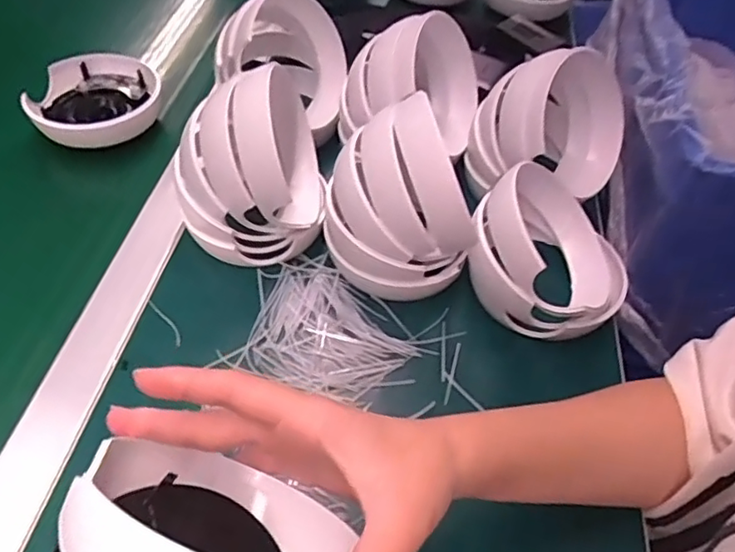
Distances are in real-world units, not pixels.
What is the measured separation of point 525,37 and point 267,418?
51.8 centimetres

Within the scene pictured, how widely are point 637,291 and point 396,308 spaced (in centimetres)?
22.7

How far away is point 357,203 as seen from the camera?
0.409m

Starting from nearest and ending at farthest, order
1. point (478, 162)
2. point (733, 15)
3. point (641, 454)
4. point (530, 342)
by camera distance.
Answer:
point (641, 454)
point (530, 342)
point (478, 162)
point (733, 15)

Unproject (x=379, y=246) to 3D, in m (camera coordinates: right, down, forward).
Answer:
(0.008, -0.020, 0.417)

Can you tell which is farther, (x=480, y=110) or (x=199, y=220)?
(x=480, y=110)

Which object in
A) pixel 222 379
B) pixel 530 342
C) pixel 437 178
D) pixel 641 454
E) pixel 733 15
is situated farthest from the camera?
pixel 733 15

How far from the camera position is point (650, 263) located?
488 millimetres

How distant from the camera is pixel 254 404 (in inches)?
9.46

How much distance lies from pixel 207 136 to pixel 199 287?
0.114 metres

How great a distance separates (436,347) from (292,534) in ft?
0.632

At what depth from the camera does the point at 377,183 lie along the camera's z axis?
0.393m

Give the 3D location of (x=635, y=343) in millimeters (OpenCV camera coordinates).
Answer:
(231, 58, 523)

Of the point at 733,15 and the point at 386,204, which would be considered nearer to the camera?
the point at 386,204

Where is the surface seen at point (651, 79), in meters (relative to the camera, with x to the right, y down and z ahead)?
(0.236, -0.163, 0.504)

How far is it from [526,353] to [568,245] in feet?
0.322

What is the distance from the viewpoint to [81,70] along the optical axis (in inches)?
23.13

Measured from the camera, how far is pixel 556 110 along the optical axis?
0.560 meters

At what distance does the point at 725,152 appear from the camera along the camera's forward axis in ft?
1.414

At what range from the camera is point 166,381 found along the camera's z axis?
23.8cm

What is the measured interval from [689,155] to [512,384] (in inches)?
8.12

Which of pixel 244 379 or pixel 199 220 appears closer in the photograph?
pixel 244 379

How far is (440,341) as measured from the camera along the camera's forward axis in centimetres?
43.8
